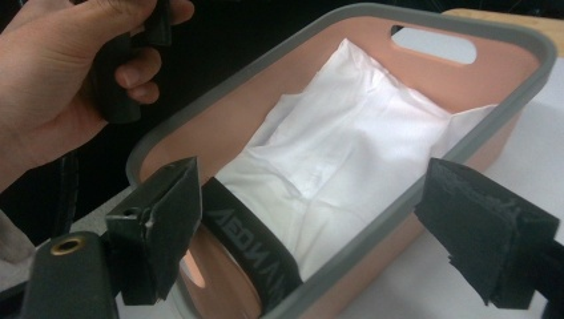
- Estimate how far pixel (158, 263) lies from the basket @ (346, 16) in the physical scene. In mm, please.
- It's about 297 mm.
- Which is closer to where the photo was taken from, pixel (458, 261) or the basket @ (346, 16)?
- It's pixel (458, 261).
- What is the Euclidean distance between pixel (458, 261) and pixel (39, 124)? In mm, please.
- Estimated: 223 mm.
